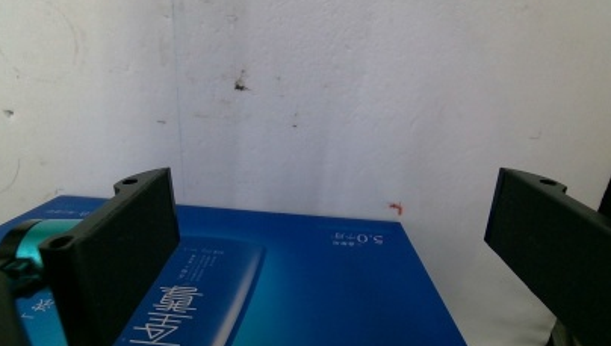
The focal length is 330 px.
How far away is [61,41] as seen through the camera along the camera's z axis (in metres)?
0.200

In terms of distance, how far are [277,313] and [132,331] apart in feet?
0.189

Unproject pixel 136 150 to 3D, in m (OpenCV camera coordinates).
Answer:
(-0.115, -0.015, 0.222)

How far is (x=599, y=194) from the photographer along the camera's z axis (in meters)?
0.233

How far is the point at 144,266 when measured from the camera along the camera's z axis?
81 mm

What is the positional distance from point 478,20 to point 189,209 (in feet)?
0.727

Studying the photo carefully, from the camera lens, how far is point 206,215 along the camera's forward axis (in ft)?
0.730

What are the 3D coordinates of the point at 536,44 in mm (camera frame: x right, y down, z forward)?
(142, -79, 201)

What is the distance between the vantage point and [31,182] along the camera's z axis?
23.0 centimetres

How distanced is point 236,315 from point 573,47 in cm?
24.7

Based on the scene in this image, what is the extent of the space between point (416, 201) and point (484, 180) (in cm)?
4.9

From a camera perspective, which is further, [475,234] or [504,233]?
[475,234]

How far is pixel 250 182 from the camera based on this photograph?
0.754ft

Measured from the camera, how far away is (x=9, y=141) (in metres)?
0.221

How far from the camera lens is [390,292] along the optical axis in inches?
6.43

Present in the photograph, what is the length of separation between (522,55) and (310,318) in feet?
0.655

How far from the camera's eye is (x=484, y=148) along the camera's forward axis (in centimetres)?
22.2

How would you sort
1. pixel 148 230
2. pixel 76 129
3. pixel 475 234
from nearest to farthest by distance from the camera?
pixel 148 230 → pixel 76 129 → pixel 475 234

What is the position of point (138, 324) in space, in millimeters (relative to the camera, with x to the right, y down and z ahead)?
(-67, 61, 130)

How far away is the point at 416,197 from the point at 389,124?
0.057 m

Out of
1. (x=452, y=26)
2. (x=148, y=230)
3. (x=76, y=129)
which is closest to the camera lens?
(x=148, y=230)

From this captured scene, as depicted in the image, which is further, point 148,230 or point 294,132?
point 294,132
